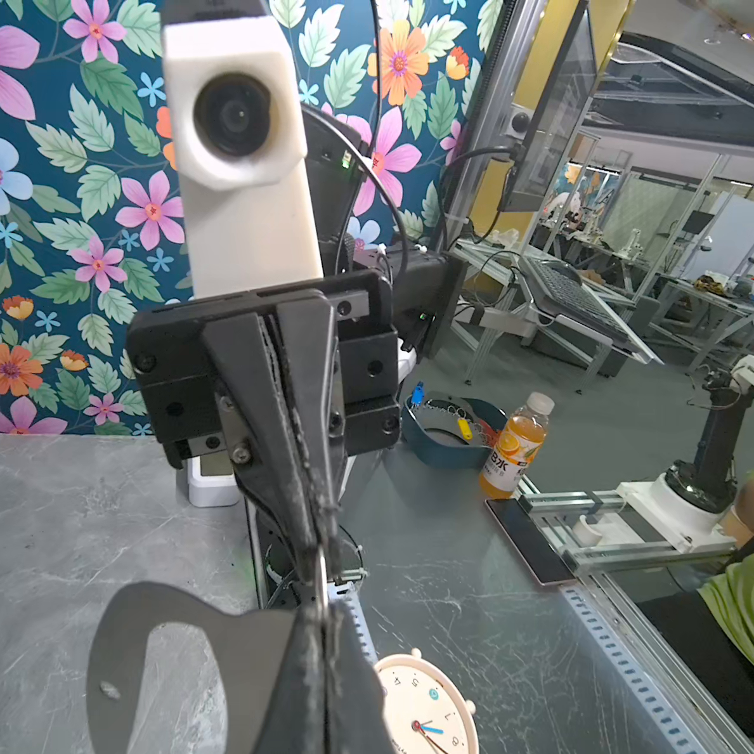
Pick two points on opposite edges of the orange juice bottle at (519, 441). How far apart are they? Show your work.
Physical size ≈ 20.3 cm
Edge pixels: (488, 495), (546, 396)
Size in pixels = √((546 − 488)² + (495 − 396)²) = 115 px
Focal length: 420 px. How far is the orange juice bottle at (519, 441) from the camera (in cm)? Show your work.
Depth = focal length × physical size / size in pixels = 420 × 20.3 / 115 = 74.1 cm
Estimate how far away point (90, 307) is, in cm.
64.7
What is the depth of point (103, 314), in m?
0.657
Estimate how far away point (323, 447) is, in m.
0.117
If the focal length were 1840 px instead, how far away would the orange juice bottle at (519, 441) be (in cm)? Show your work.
Depth = focal length × physical size / size in pixels = 1840 × 20.3 / 115 = 324.8 cm
